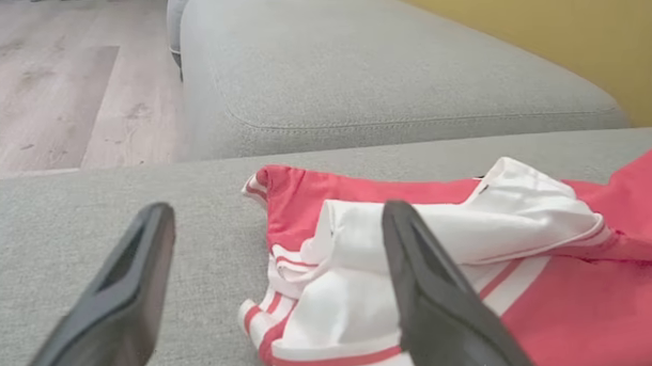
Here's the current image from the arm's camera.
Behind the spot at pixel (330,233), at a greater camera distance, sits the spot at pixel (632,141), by 26.6 cm.
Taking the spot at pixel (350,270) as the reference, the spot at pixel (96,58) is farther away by 175.7 cm.
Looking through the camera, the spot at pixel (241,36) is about 85.9 cm away.
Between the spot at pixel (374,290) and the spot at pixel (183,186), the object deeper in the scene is the spot at pixel (183,186).
